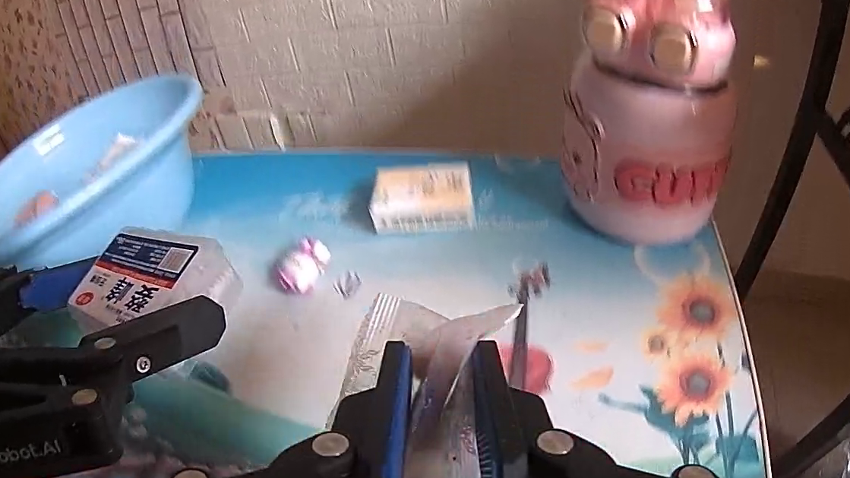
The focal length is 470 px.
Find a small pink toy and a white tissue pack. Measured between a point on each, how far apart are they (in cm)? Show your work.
Small pink toy: pixel (304, 264), depth ≈ 25.9 cm
White tissue pack: pixel (425, 197), depth ≈ 28.7 cm
Difference in the image plane ≈ 8.0 cm
Depth difference = 28.7 − 25.9 = 2.8 cm
Straight-line distance = √(difference in the image plane² + depth difference²) = √(8.0² + 2.8²) = 8.5 cm
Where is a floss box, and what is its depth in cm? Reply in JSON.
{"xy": [147, 277], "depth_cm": 15.1}
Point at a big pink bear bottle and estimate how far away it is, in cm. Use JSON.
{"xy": [652, 121], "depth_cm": 21.0}
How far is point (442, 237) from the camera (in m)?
0.29
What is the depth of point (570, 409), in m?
0.19
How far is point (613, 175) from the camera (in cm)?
23.8
